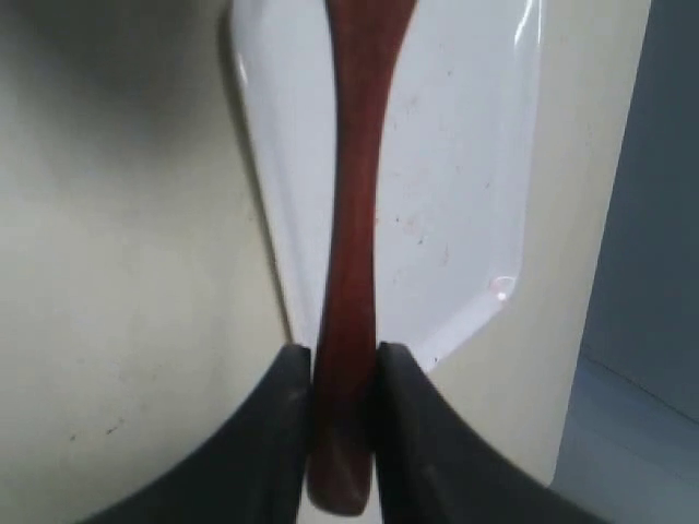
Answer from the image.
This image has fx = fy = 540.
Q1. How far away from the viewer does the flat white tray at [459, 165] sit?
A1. approximately 304 millimeters

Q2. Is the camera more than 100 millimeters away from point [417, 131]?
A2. yep

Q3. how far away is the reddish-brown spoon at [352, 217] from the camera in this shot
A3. approximately 99 millimeters

